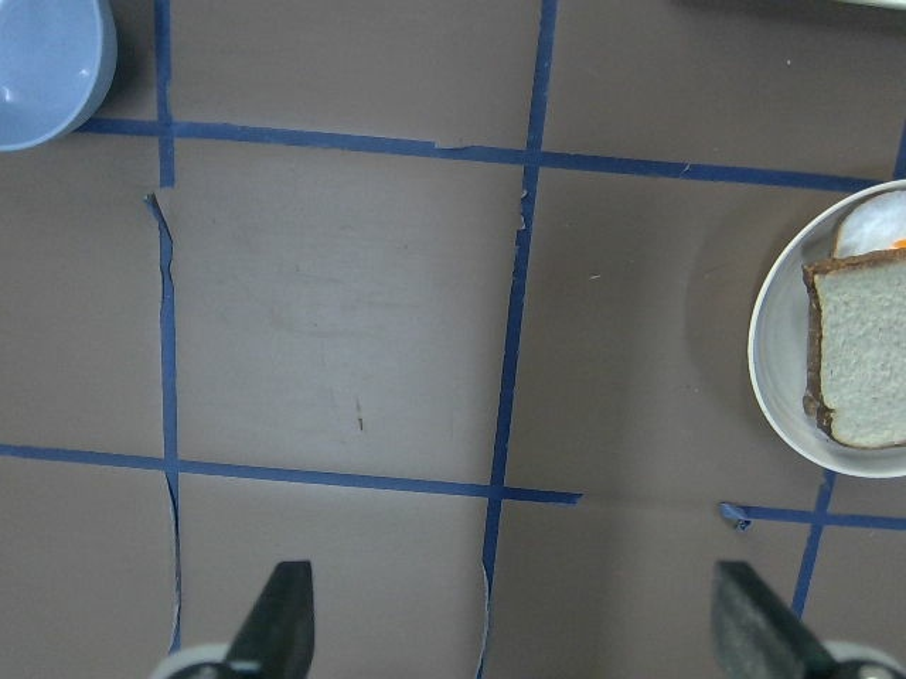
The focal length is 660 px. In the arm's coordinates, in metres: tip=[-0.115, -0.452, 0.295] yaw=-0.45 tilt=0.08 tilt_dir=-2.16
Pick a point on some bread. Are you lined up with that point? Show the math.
Bread: pixel (854, 399)
Going straight down, the gripper lands at: (482, 342)
Gap right in the image ≈ 0.241 m
Gap up in the image ≈ -0.037 m
Image right, in the arm's axes = (cos(yaw), sin(yaw)) = (cos(-0.45), sin(-0.45)) = (0.900, -0.435)
Image up, in the arm's axes = (-sin(yaw), cos(yaw)) = (0.435, 0.900)
Move = gap right * image right + gap up * image up = 0.241 * (0.900, -0.435) + (-0.037) * (0.435, 0.900) = (0.201, -0.138) m
New position = tip + move = (-0.115, -0.452) + (0.201, -0.138) = (0.086, -0.590) m
Length of the move = sqrt(0.201^2 + (-0.138)^2) = 0.244 m
Lined up (within 0.02 m)? 0.244 >= 0.02, so no
